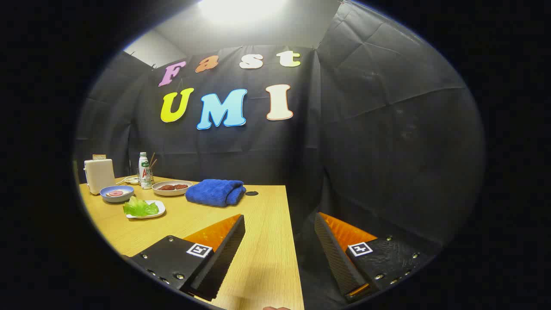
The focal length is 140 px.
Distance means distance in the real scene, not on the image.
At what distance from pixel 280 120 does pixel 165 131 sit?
74.4 centimetres

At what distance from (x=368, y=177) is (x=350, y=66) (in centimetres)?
49.0

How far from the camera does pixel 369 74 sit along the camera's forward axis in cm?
34.6

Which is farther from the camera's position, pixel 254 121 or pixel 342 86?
pixel 254 121

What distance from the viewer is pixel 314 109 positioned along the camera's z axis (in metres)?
0.633

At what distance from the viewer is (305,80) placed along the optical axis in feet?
2.010

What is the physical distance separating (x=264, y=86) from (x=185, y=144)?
57.4 centimetres

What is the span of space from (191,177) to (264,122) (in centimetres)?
53.6

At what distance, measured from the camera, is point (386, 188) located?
1.205ft

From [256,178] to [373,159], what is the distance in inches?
20.90

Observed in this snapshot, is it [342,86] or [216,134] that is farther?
[216,134]

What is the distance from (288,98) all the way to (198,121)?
20.37 inches

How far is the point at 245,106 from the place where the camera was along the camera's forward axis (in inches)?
26.10

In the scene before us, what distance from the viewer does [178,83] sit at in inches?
26.27

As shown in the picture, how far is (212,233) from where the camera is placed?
8.8 centimetres

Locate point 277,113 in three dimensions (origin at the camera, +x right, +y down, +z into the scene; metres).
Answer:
(-0.013, -0.263, 0.657)

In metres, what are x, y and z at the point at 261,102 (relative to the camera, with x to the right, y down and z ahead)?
(-0.094, -0.339, 0.659)

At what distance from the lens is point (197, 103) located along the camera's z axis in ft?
2.217

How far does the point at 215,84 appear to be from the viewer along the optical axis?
2.189 ft

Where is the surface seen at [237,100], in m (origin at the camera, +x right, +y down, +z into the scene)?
(-0.225, -0.370, 0.664)

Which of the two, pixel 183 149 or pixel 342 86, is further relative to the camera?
pixel 183 149
